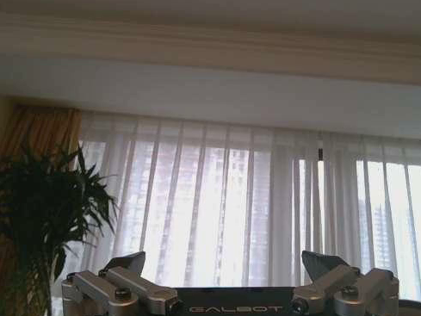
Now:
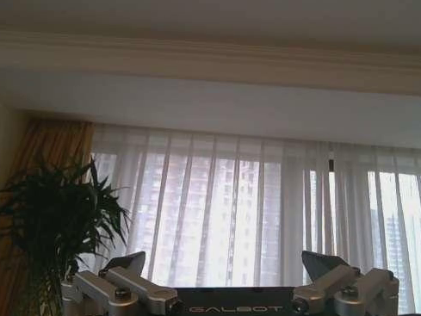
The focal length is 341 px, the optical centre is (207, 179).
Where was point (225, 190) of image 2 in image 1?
[215, 180]
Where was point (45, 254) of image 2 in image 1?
[31, 242]
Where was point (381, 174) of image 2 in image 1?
[369, 163]
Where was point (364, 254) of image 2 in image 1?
[351, 242]
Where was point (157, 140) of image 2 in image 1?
[146, 128]
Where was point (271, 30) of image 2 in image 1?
[262, 16]
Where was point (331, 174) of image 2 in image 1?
[320, 163]
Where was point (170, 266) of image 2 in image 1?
[159, 256]
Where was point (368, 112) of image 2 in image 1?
[358, 101]
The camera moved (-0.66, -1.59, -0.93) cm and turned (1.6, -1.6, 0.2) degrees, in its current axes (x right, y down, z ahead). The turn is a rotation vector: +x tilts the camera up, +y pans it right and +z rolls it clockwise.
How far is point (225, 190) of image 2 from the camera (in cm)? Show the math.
Same point in image 1: (215, 180)
Lens distortion: small
With the camera's turn undone = (215, 180) rotated by (-1.6, 1.6, -0.2) degrees = (225, 189)
Shift in y = 189 - 190 = -1 px, too small to triangulate
Depth by eye: about 261.9 cm
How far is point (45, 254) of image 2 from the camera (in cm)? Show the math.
Same point in image 1: (31, 242)
Lens distortion: small
With the camera's turn undone = (31, 242) rotated by (-1.6, 1.6, -0.2) degrees = (42, 252)
Shift in x = 42 - 45 = -3 px, too small to triangulate
Depth by eye: about 172.5 cm
